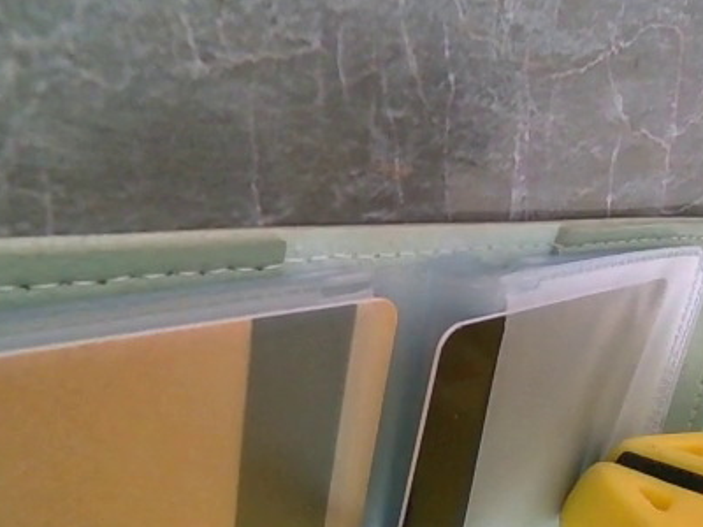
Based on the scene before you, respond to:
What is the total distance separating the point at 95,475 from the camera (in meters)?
0.062

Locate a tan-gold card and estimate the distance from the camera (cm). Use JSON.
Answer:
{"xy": [60, 499], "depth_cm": 6.1}

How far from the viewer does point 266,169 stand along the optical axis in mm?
71

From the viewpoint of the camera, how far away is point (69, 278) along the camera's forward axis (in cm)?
6.3

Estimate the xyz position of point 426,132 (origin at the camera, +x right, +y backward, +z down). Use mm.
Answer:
(9, -80, -15)

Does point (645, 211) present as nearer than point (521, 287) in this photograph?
No

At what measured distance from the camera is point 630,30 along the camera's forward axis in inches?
3.70

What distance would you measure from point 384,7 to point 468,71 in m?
0.014

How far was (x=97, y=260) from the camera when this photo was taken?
0.064 m

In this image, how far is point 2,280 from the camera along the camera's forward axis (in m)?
0.060

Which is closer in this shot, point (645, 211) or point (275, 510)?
point (275, 510)

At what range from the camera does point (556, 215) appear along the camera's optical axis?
0.325ft

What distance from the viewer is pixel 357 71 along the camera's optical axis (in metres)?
0.073

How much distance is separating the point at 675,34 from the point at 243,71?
69 mm

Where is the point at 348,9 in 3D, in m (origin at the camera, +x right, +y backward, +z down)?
(0.000, -0.070, -0.025)

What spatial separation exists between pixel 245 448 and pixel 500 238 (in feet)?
0.145

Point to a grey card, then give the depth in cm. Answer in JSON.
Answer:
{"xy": [577, 410], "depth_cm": 10.6}

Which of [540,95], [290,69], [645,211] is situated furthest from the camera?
[645,211]

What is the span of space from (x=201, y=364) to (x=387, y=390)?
1.02 inches
